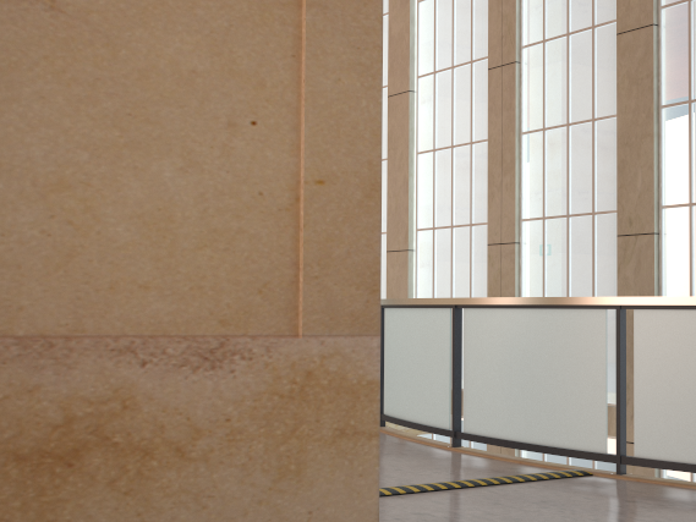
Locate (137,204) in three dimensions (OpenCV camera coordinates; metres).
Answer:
(-1.09, -0.29, 5.59)

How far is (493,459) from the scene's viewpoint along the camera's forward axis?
11.9 m

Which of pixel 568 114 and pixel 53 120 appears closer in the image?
pixel 53 120

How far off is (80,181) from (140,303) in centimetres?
70

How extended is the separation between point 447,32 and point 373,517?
18.0m

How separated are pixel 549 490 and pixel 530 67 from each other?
12.6m

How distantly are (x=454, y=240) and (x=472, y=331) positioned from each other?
33.5 ft

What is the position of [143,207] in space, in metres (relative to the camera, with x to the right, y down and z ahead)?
(-1.07, -0.28, 5.60)

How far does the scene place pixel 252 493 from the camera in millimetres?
5878

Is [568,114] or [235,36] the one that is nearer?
[235,36]

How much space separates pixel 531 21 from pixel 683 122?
14.1ft

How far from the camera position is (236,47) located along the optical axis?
19.5ft

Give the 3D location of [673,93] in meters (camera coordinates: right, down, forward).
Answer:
(5.36, -2.77, 18.08)

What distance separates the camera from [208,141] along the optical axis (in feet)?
19.1

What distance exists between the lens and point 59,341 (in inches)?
209

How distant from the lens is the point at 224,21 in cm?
591

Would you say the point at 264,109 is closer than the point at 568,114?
Yes

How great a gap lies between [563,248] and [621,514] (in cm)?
1164

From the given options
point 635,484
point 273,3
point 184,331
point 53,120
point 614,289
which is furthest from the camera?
point 614,289

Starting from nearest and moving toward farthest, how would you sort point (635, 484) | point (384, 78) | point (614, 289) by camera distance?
1. point (635, 484)
2. point (614, 289)
3. point (384, 78)

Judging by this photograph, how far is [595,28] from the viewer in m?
19.6

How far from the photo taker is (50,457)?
207 inches

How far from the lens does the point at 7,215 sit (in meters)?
5.20
